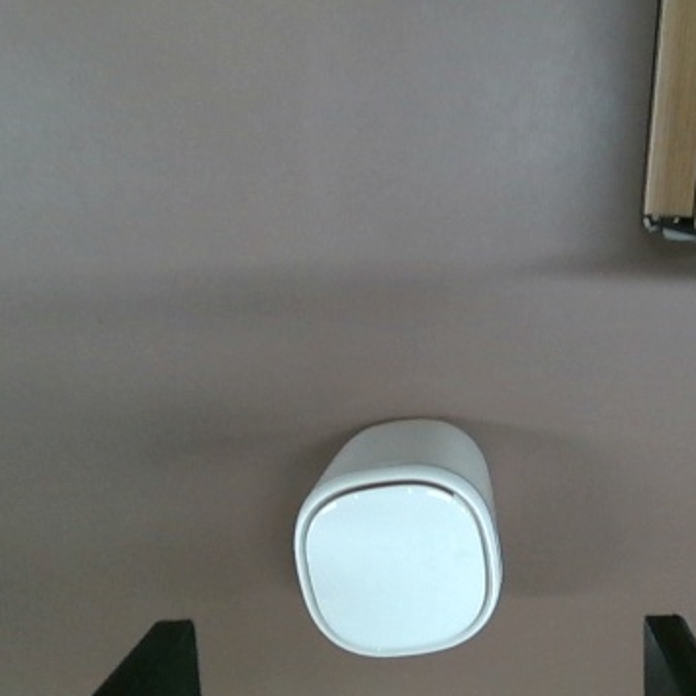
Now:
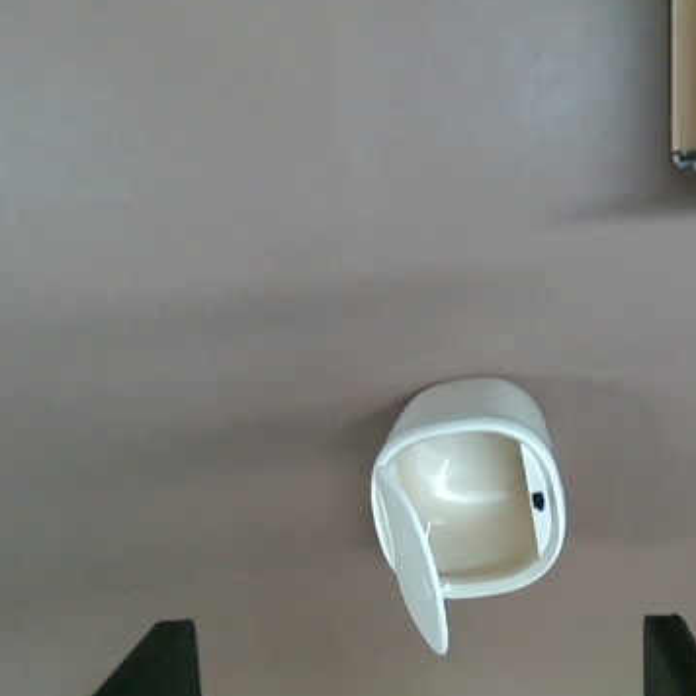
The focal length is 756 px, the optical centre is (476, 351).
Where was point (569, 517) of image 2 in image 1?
[505, 572]
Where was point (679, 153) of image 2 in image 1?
[650, 217]
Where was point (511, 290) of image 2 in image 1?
[466, 337]
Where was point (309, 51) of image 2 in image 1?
[279, 70]
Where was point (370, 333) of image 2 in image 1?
[315, 367]
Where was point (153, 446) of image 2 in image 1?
[73, 463]
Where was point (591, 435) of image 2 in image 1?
[535, 494]
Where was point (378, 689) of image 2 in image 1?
out of view
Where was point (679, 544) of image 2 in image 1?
[615, 614]
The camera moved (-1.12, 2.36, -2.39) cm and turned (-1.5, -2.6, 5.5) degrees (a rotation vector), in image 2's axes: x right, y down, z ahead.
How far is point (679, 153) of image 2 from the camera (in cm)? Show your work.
In image 1: (650, 217)
Lens distortion: small
With the camera's turn undone = (650, 217) rotated by (1.5, 2.6, -5.5) degrees = (673, 177)
Shift in y = 177 - 153 = 24 px
Pixels from centre = 177 - 351 = -174 px
Depth = (focal length * move down - pixels from centre * move ahead) / shift = (756 * 2.36 - (-174) * (-2.39)) / 24 = (1784.16 - 415.86) / 24 = 1368.3 / 24 = 57.0 cm
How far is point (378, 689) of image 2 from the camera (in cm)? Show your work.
In image 1: out of view, so can't triangulate
Estimated depth ≈ 71.9 cm
